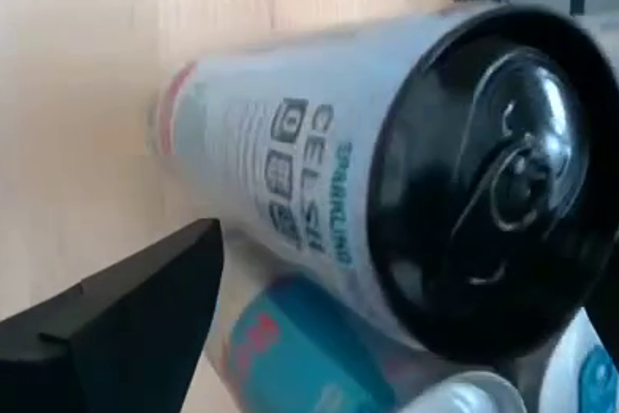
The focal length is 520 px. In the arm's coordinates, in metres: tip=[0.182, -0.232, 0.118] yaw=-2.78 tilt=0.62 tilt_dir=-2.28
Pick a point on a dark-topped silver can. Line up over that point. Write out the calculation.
Dark-topped silver can: at (474, 195)
Spot straight below the gripper: (391, 252)
Offset right in the picture ≈ 0.004 m
Offset up in the picture ≈ 0.014 m
Picture right, in the arm's axes = (cos(yaw), sin(yaw)) = (cos(-2.78), sin(-2.78)) = (-0.935, -0.354)
Picture up, in the arm's axes = (-sin(yaw), cos(yaw)) = (0.354, -0.935)
Move = offset right * picture right + offset up * picture up = 0.004 * (-0.935, -0.354) + 0.014 * (0.354, -0.935) = (0.001, -0.015) m
Goal = tip + move = (0.182, -0.232) + (0.001, -0.015) = (0.183, -0.247) m
Length of the move = sqrt(0.001^2 + (-0.015)^2) = 0.015 m
Lined up to begin with (within 0.02 m)? 0.015 < 0.02, so yes
